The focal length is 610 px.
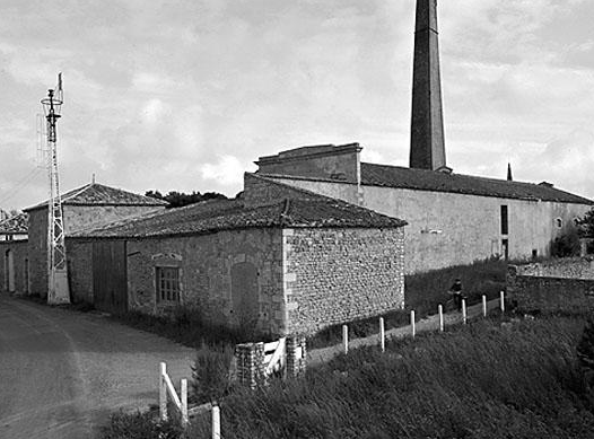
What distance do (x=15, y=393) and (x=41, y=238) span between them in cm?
1993

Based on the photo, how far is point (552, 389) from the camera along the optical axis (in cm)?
727

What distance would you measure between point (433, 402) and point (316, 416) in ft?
4.54

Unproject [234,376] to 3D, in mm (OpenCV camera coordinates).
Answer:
(-993, 2489, 9681)

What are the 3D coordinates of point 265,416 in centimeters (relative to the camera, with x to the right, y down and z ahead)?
(-39, 247, 762)

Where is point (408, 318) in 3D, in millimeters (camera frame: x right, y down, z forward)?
(2972, 2654, 16226)

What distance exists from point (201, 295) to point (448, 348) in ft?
25.6

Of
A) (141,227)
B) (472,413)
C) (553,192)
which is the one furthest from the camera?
(553,192)

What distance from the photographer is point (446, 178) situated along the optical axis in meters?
27.9

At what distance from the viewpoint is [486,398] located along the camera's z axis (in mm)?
7258

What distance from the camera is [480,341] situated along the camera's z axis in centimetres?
1068

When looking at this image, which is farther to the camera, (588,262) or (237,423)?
(588,262)

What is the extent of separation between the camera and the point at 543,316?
15.7 m

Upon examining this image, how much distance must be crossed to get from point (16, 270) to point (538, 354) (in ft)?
98.8

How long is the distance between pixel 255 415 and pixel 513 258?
78.2 feet

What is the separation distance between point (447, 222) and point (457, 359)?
16.6 metres

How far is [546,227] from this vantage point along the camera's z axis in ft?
107

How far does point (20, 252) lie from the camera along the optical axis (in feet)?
105

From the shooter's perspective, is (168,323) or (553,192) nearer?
(168,323)

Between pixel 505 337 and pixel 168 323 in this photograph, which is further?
pixel 168 323

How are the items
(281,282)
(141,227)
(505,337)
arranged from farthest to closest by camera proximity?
(141,227) > (281,282) > (505,337)

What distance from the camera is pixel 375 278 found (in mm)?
16190

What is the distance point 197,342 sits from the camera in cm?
1444
